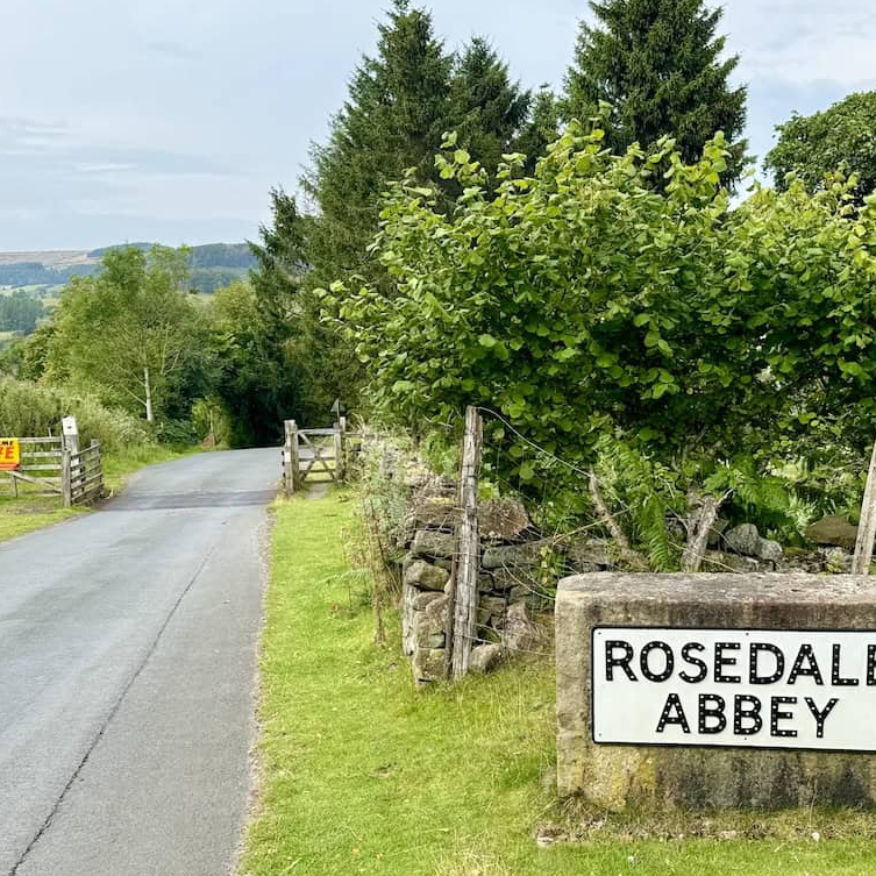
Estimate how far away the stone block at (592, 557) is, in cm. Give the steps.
Edge pixels: (573, 555), (614, 555)
Actual span ≈ 33.7 cm
Apparent span = 614 - 573 = 41 px
Focal length ≈ 900 px
Depth = focal length × actual span / apparent span = 900 × 33.7 / 41 = 739.8 cm
